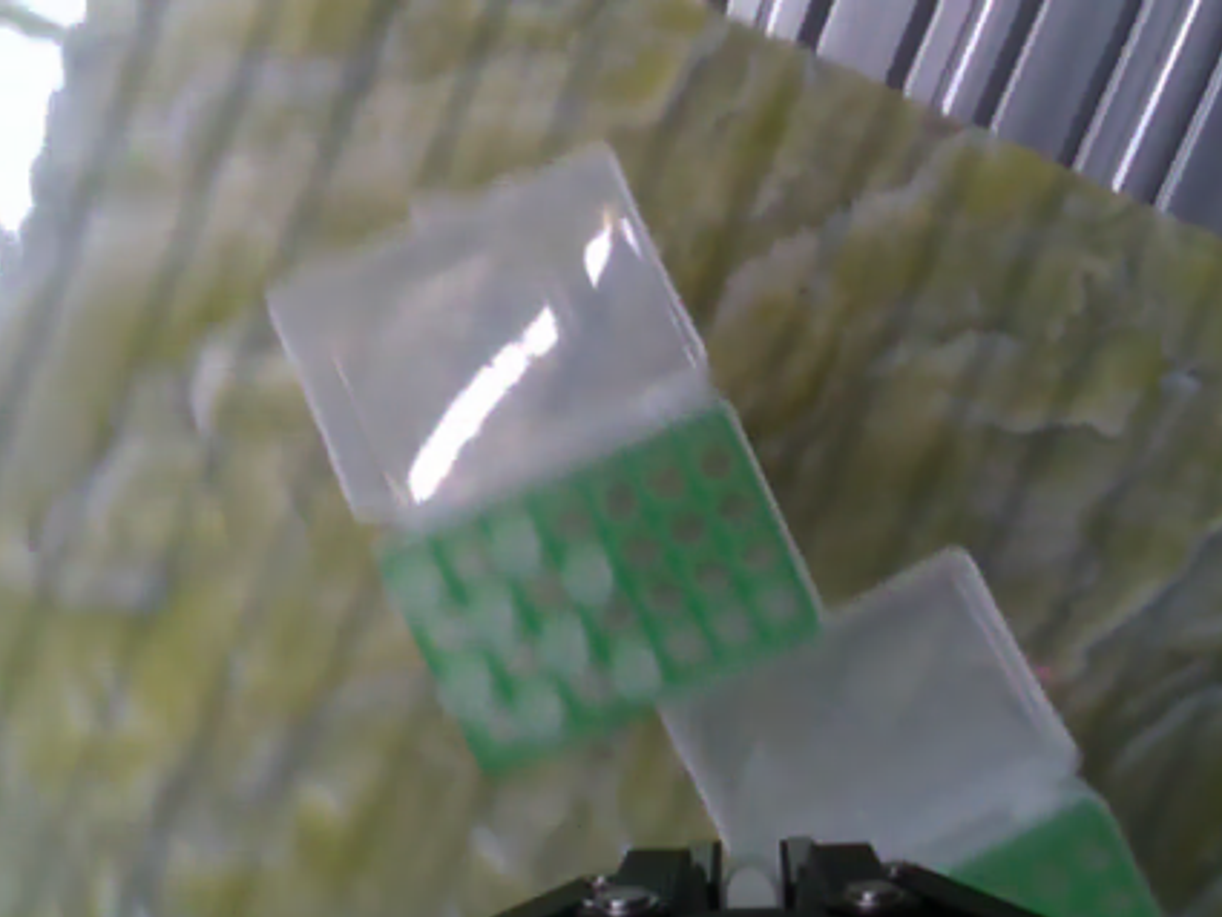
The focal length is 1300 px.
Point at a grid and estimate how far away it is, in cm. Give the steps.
Pixel: (613, 587)
Opposite edges: (431, 667), (774, 518)
Apparent size = √((774 − 431)² + (667 − 518)²) = 374 px
True size ≈ 11.8 cm
Depth = focal length × true size ÷ apparent size = 1300 × 11.8 ÷ 374 = 41.0 cm
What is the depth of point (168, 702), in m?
0.544
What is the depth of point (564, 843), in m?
0.568
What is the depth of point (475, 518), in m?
0.405
